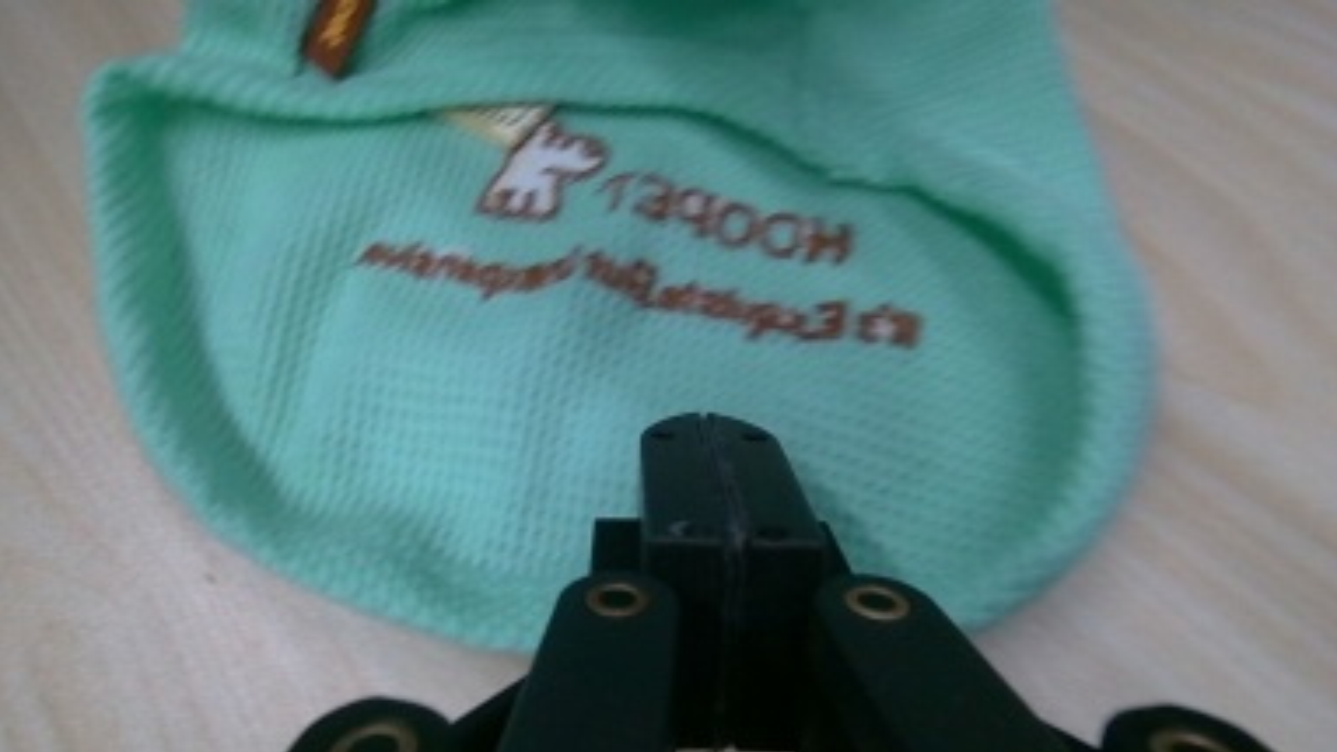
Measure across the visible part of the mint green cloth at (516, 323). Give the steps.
Real size ≈ 17.6 cm
Edge pixels: (106, 323), (1146, 323)
Size in pixels = 1146 - 106 = 1040 px
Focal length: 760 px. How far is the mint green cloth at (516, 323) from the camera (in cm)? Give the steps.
Distance from the camera = focal length * real size / size in pixels = 760 * 17.6 / 1040 = 12.9 cm
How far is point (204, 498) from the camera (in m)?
0.123
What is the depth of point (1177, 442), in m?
0.116
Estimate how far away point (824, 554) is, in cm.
7.1
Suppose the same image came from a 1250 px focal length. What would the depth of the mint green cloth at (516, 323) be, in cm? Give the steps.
Distance from the camera = focal length * real size / size in pixels = 1250 * 17.6 / 1040 = 21.2 cm
